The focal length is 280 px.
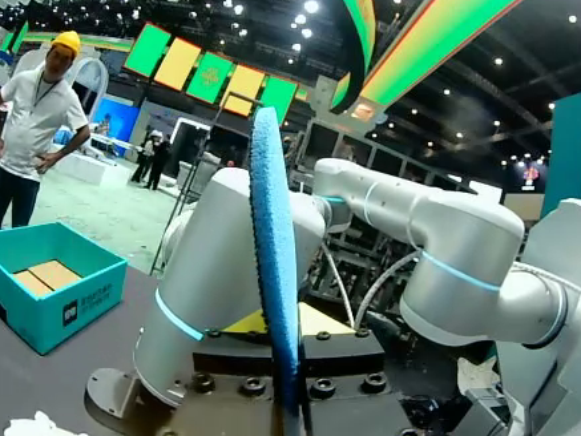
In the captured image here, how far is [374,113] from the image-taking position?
654.3 cm

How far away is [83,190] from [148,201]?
155.8 cm

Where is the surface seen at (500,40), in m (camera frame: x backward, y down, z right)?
(-3.121, -3.047, 3.649)

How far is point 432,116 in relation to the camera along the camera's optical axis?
6.381 m

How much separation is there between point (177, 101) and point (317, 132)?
571.8 centimetres

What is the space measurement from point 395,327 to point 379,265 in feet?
4.587

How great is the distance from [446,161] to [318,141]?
5958 mm

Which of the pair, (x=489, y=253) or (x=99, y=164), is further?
(x=99, y=164)

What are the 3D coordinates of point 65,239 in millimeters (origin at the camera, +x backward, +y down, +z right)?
(-672, 80, -703)

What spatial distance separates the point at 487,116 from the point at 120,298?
745.9cm

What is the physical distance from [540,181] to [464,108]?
284.9 centimetres

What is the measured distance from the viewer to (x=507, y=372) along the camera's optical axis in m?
0.342

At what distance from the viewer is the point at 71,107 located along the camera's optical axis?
1.114 m

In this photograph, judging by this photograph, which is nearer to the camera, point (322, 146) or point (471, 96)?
point (322, 146)

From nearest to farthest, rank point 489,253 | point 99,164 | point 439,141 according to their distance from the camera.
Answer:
point 489,253 < point 99,164 < point 439,141

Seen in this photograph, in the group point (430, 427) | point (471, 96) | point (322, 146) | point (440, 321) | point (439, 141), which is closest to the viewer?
point (440, 321)

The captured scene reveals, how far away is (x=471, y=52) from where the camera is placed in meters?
3.826

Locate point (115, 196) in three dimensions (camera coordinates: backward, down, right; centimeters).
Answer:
(-469.3, -37.8, -340.8)

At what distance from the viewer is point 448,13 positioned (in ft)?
9.257

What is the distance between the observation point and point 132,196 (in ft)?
17.302

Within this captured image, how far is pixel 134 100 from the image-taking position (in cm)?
617.0

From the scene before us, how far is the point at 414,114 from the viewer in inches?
260.48
